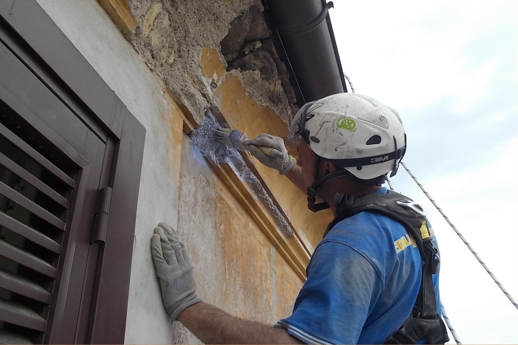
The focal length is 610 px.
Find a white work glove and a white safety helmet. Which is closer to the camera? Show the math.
White work glove: pixel (173, 270), depth ≈ 134.0 cm
White safety helmet: pixel (351, 139), depth ≈ 152.4 cm
Comparison: 134.0 < 152.4
Closer: white work glove
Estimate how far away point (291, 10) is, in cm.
180.2
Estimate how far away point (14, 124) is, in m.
1.066
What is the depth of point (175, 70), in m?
1.619
